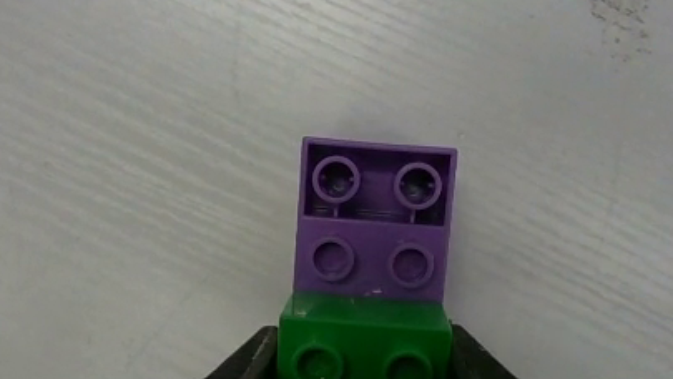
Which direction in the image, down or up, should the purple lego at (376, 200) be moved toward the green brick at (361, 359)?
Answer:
Down
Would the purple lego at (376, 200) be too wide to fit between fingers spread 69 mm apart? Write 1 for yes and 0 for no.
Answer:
0
